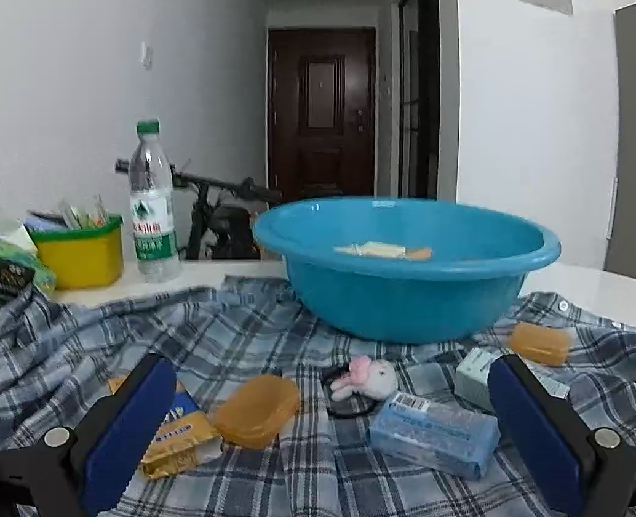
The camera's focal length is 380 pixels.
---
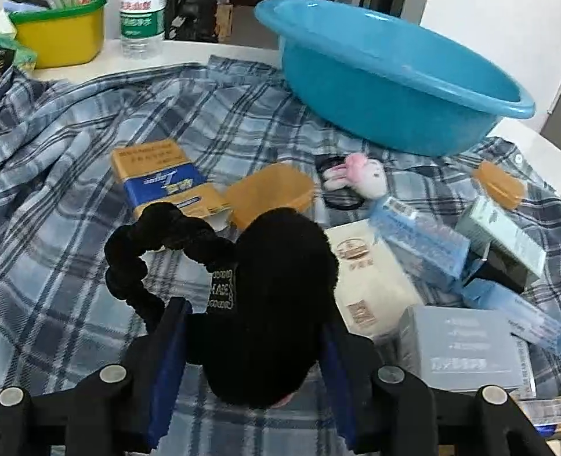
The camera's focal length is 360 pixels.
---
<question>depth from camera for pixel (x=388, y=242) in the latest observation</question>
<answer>Roughly 235mm from the viewpoint.</answer>
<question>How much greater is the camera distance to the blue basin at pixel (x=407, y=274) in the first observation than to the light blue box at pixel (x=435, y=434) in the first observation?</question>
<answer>It's 61mm deeper.</answer>
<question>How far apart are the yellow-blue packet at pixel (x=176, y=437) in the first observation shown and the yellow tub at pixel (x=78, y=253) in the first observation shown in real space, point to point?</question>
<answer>I'd say 364mm.</answer>
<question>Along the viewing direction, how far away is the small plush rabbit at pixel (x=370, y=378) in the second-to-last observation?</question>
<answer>The small plush rabbit at pixel (x=370, y=378) in the second-to-last observation sits about 266mm away.</answer>
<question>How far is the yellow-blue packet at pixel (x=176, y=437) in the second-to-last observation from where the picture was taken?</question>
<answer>Roughly 204mm from the viewpoint.</answer>
